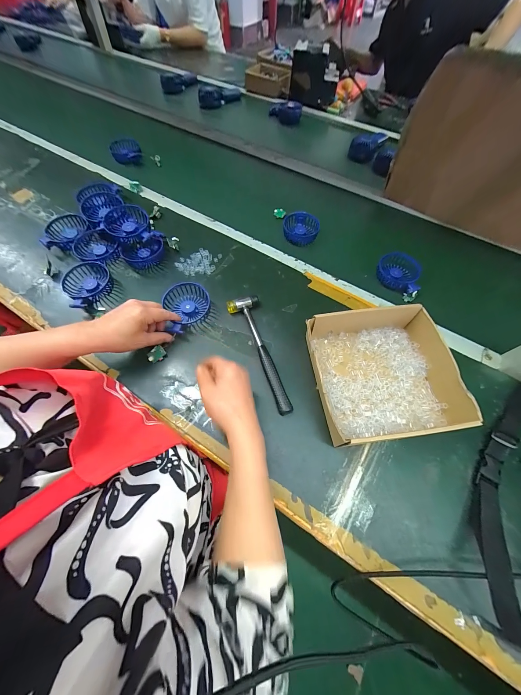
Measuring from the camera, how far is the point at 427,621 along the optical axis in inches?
11.90

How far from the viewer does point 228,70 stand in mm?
950

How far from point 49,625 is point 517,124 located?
2.681ft

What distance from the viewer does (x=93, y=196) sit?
0.533m

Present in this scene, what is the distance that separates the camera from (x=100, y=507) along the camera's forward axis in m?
0.196

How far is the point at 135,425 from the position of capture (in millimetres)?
296

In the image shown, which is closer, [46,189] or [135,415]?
[135,415]

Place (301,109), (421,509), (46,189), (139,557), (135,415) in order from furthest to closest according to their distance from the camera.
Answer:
1. (301,109)
2. (46,189)
3. (421,509)
4. (135,415)
5. (139,557)

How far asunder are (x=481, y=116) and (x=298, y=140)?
0.594 metres

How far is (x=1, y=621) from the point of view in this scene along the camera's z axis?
0.394 feet

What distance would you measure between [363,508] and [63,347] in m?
0.485

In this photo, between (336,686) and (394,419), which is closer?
(394,419)

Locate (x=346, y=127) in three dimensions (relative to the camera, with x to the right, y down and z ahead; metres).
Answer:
(0.313, -0.798, 0.894)

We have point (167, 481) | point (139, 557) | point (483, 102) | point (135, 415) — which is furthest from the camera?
point (483, 102)

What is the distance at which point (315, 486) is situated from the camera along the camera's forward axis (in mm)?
365

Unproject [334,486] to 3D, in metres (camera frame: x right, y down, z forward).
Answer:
(0.109, 0.206, 0.364)

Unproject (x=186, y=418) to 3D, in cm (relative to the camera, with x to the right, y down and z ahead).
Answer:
(-12.1, 11.6, 40.2)

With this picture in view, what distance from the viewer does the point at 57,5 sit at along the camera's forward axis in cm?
89.0

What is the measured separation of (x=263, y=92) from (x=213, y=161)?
1.364 ft

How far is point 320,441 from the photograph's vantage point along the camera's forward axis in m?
0.390

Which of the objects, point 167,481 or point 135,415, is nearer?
point 167,481

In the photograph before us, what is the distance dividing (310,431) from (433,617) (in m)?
0.255

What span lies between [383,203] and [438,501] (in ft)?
2.282
